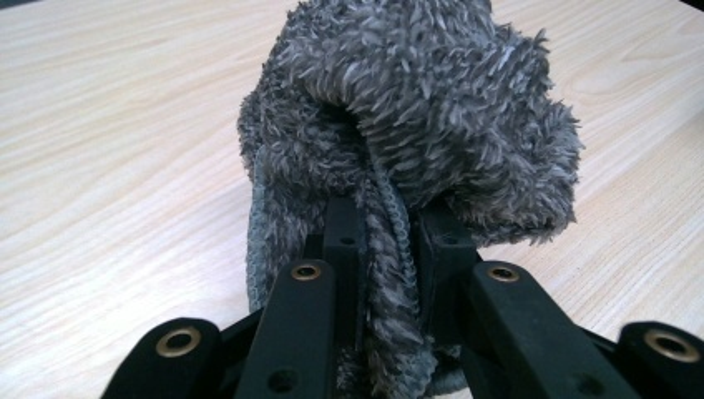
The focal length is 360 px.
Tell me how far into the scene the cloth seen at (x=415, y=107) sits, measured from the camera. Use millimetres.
~77 millimeters
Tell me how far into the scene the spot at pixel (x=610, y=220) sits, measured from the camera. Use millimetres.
~220 millimeters
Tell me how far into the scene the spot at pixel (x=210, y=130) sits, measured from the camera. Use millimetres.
~246 millimeters
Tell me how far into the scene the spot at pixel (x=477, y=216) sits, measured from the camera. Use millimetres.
~92 millimeters
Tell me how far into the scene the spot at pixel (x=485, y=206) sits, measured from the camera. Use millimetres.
~89 millimeters
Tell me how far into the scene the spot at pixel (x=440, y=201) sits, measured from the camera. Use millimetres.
~94 millimeters
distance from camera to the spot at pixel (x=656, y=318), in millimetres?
~188 millimeters
